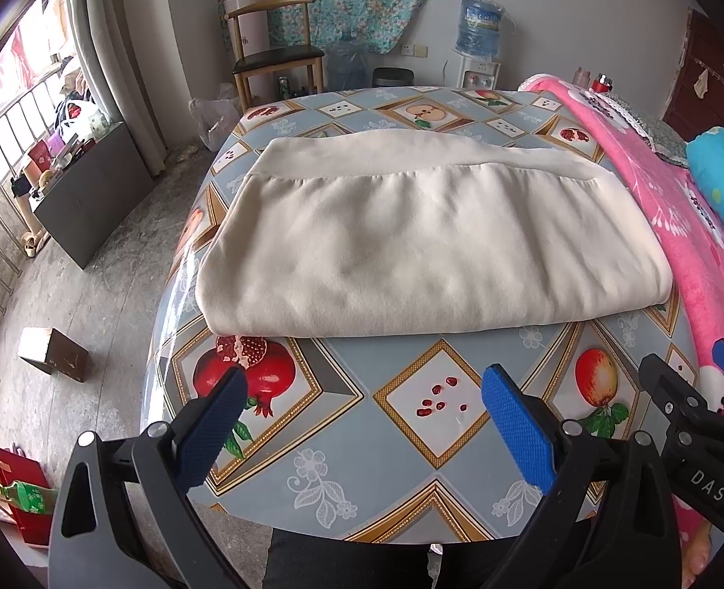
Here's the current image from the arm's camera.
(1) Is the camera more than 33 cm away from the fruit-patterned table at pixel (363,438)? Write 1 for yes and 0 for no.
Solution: 0
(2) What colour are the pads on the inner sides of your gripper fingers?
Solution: Bright blue
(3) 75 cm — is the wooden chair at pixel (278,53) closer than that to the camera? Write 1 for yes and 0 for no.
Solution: 0
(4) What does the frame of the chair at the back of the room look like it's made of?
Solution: The chair's frame appears to be made of wood.
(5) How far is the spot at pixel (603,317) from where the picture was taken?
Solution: approx. 23 cm
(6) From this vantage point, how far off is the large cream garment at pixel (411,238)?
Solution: approx. 26 cm
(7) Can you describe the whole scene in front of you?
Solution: I'm looking down at a table with a glossy, fruit-patterned cover, and a cream piece of clothing is spread across it in front of my gripper. Behind it are a chair and a water dispenser with a large blue bottle, with pink patterned fabric on the right. On the left, there's a grey concrete-like floor, a dark box-shaped stand with assorted items on it, and a curtain by a bright window or railing.
